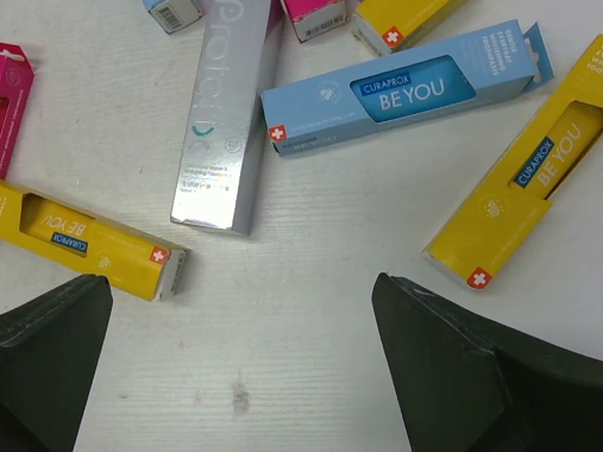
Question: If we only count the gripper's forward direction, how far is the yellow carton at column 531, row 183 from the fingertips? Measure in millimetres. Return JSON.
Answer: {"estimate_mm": 100}

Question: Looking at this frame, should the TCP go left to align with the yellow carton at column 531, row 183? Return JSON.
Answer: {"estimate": false}

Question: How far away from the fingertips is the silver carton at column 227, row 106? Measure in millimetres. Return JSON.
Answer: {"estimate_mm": 177}

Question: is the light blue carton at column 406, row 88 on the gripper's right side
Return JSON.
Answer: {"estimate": true}

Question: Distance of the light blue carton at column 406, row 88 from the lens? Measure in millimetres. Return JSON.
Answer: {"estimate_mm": 289}

